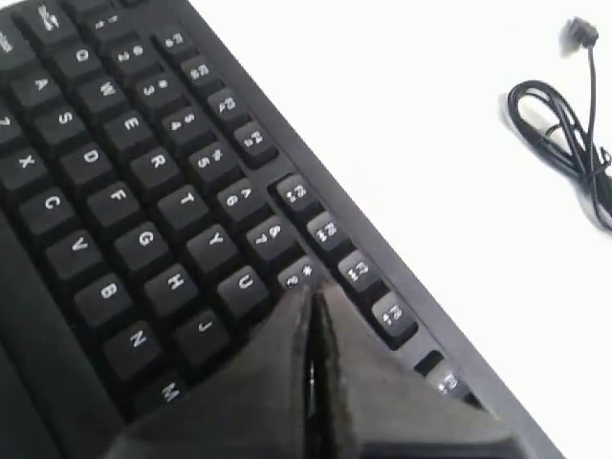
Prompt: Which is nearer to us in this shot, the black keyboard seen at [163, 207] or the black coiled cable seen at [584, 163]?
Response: I'd say the black keyboard.

